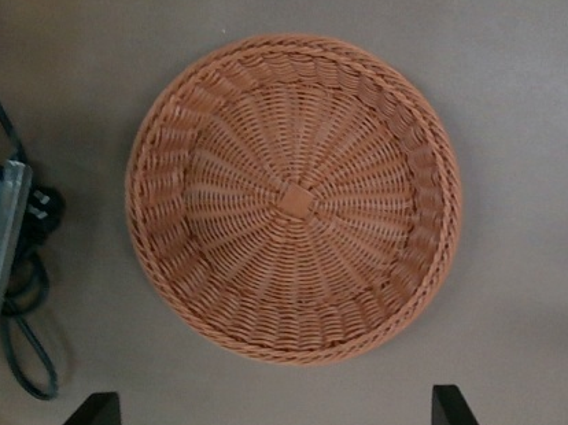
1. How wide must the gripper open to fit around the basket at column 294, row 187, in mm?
Around 290 millimetres across.
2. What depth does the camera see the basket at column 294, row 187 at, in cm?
It's 49.9 centimetres away.
